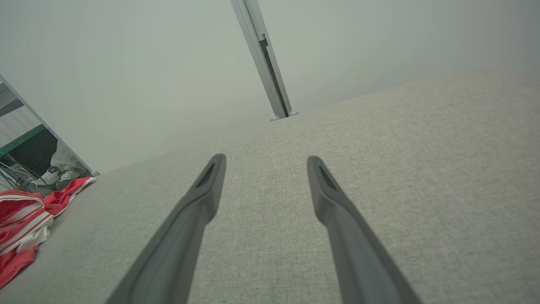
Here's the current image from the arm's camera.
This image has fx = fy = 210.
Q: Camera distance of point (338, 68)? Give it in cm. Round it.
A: 61 centimetres
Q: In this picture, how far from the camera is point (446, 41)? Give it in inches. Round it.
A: 21 inches
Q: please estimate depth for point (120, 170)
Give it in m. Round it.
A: 0.53 metres
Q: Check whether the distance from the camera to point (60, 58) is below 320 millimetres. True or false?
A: False
